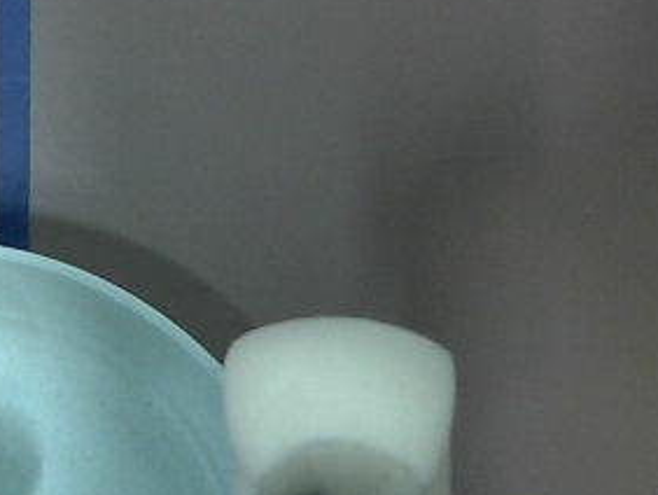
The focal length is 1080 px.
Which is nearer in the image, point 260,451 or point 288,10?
point 260,451

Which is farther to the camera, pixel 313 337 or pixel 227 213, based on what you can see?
pixel 227 213

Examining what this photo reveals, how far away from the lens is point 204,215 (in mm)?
294

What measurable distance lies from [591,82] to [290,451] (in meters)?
0.179

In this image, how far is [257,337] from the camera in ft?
0.508

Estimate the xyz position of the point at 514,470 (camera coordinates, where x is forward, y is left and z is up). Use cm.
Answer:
(30.7, -5.0, -6.1)

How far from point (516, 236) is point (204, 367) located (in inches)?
3.64

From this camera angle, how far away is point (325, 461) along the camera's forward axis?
0.495 ft

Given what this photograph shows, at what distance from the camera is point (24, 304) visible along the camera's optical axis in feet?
0.931

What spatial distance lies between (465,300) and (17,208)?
125mm

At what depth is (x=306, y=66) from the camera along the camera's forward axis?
0.290m

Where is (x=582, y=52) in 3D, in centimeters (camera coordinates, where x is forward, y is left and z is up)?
(29.3, -6.8, 5.3)

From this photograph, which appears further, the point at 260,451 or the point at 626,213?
the point at 626,213

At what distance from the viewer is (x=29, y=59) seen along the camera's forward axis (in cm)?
28.6

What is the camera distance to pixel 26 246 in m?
0.293

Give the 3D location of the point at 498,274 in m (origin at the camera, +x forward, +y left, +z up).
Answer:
(0.300, -0.046, -0.007)

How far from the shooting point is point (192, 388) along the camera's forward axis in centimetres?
28.3

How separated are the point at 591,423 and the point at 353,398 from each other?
0.171 m

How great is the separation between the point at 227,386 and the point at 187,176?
0.144 meters

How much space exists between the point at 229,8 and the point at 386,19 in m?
0.042

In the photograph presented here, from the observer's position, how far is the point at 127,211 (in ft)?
0.960
